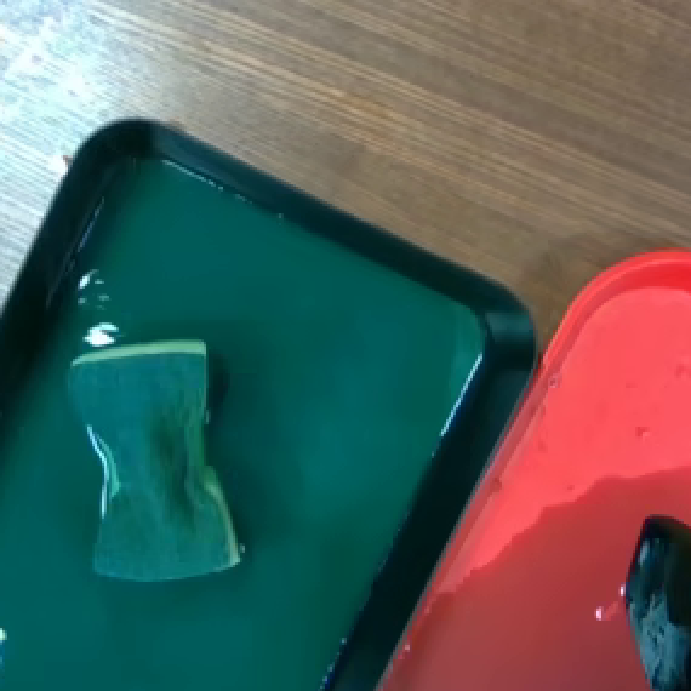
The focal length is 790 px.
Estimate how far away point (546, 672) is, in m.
0.32
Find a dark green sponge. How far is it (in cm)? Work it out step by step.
Location: (136, 381)
Edges: (136, 346), (169, 577)
Size in the image = sqrt((169 - 136)**2 + (577 - 346)**2) = 233 px
Physical size ~ 8.7 cm
Distance = focal length * physical size / size in the image = 790 * 8.7 / 233 = 29.5 cm
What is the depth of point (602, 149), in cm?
32.6
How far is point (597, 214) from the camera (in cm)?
32.6
